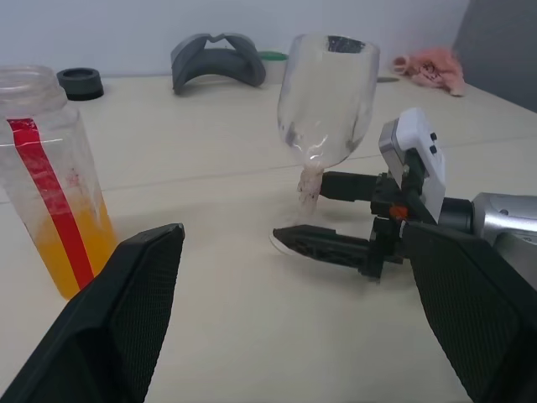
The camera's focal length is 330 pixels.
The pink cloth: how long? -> 0.164 metres.
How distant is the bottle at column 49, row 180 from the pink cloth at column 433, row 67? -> 0.824 metres.
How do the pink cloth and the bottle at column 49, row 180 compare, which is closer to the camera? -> The bottle.
